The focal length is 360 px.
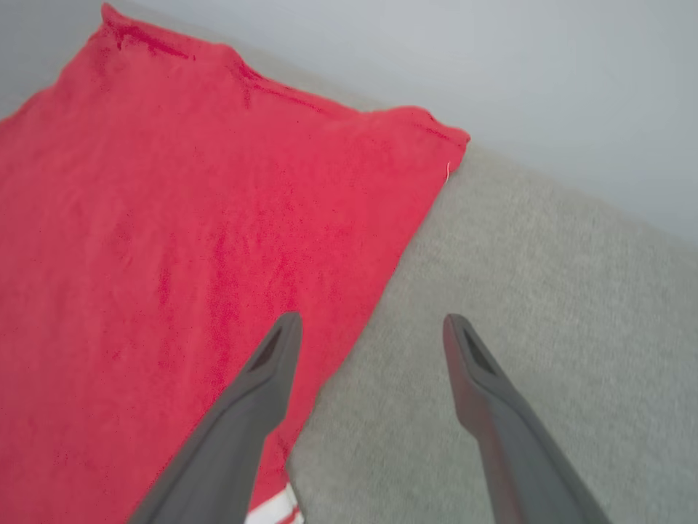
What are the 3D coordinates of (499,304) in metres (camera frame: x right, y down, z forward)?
(0.094, 0.027, 0.221)

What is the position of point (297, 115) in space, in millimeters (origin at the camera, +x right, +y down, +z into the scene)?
(-43, -123, 305)

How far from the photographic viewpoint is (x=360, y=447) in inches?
7.24

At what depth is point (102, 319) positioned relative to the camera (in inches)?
8.59

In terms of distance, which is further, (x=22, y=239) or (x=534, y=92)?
(x=534, y=92)

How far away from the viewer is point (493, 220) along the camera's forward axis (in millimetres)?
254

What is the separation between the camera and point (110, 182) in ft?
0.870

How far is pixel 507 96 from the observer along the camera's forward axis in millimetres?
383

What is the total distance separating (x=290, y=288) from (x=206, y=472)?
6.29 inches

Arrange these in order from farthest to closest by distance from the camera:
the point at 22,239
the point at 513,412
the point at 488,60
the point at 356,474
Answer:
1. the point at 488,60
2. the point at 22,239
3. the point at 356,474
4. the point at 513,412

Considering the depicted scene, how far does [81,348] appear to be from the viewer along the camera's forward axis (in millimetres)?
212

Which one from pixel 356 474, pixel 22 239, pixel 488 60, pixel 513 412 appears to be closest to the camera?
pixel 513 412

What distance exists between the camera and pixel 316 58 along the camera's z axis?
1.551 ft

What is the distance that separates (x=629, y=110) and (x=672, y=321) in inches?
8.81

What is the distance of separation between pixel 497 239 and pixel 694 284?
146mm

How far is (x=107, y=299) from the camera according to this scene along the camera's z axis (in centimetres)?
22.3

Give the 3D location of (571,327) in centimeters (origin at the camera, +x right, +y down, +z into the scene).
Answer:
(13.7, 4.0, 21.5)

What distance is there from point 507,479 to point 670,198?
46.2cm

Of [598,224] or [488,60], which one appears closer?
[598,224]

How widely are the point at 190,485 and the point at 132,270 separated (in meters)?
0.204

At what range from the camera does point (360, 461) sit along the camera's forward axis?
0.594ft

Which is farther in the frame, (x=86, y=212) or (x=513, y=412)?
(x=86, y=212)

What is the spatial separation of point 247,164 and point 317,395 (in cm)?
17.4
